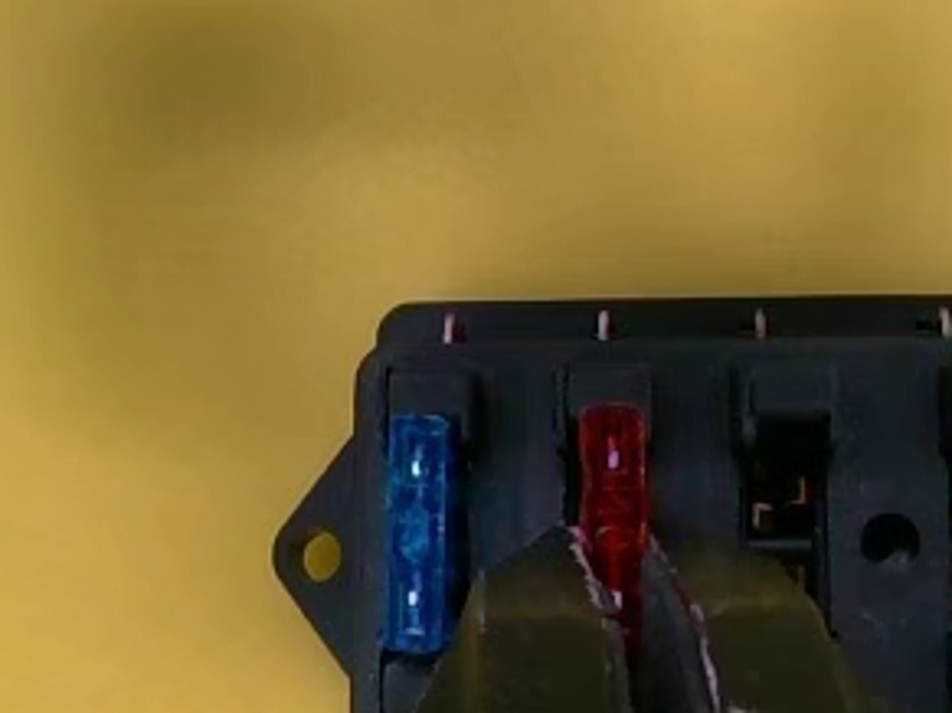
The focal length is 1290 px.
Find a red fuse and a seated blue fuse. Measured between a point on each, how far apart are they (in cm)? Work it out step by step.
Red fuse: pixel (610, 456), depth ≈ 10.8 cm
Seated blue fuse: pixel (420, 534), depth ≈ 11.1 cm
Gap in the image plane ≈ 1.7 cm
Depth gap = 11.1 − 10.8 = 0.3 cm
Distance = √(gap in the image plane² + depth gap²) = √(1.7² + 0.3²) = 1.7 cm
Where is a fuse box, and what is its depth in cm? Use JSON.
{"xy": [894, 534], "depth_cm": 10.8}
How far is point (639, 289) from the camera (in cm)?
13.7
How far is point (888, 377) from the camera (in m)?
0.109
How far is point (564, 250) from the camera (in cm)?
13.9
